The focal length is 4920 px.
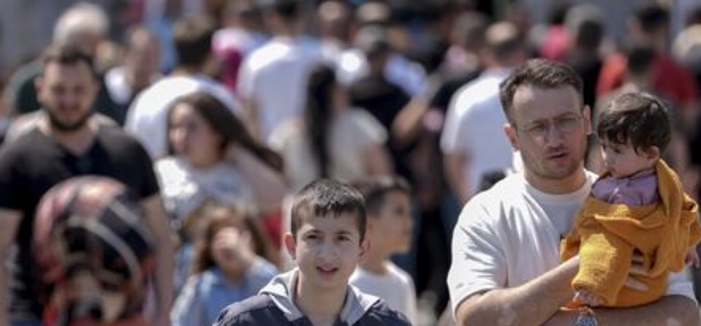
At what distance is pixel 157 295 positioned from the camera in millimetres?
9281

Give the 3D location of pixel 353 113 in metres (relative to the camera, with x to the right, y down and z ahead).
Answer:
(0.02, -0.26, 25.77)

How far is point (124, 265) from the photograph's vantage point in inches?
348

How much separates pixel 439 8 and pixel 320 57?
10964 millimetres

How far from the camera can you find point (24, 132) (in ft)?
55.2

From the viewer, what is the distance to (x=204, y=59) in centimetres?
2323

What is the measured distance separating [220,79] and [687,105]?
9.13 feet

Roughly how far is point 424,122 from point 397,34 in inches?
250

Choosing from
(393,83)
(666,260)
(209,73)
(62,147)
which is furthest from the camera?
(393,83)

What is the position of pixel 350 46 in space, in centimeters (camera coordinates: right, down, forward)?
(0, -79, 3353)

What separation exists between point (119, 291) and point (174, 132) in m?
10.8

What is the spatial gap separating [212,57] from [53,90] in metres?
8.09

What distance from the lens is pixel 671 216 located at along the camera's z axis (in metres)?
12.3

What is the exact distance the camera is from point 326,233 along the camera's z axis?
1277 cm

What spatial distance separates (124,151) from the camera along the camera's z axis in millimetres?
16526

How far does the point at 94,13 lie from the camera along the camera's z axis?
91.3 feet

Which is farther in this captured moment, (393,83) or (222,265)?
(393,83)

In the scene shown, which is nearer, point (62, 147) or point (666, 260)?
point (666, 260)

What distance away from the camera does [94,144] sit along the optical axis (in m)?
16.6

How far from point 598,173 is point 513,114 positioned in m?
1.32

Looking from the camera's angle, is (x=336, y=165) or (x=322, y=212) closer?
(x=322, y=212)

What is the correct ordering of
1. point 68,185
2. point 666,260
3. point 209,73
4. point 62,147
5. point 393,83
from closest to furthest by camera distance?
point 68,185, point 666,260, point 62,147, point 209,73, point 393,83

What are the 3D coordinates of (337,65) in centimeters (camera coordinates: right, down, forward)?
(-8, -59, 3000)
